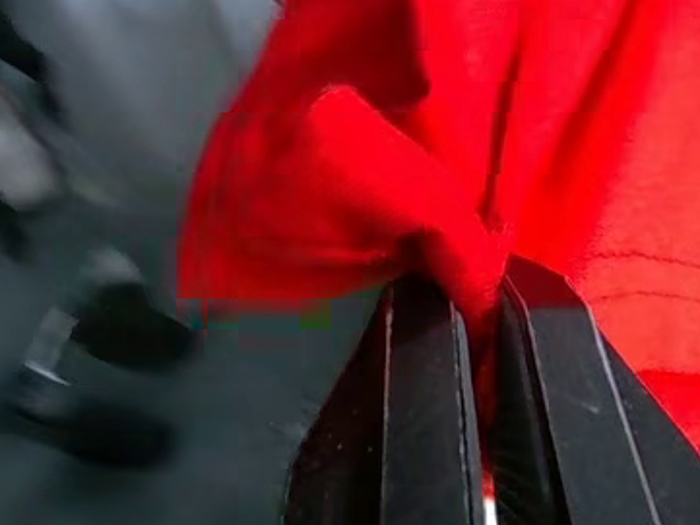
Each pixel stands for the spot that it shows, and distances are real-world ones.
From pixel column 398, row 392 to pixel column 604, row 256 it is 6.1 cm.
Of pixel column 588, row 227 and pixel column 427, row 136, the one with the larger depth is pixel column 588, row 227.
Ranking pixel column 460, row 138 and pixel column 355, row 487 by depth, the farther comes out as pixel column 460, row 138.
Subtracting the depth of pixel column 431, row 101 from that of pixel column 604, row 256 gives 3.0 cm.
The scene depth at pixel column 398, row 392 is 6.9 cm.
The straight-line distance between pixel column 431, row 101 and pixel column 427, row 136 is 0.4 cm.
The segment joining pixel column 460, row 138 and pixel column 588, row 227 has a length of 3.9 cm.
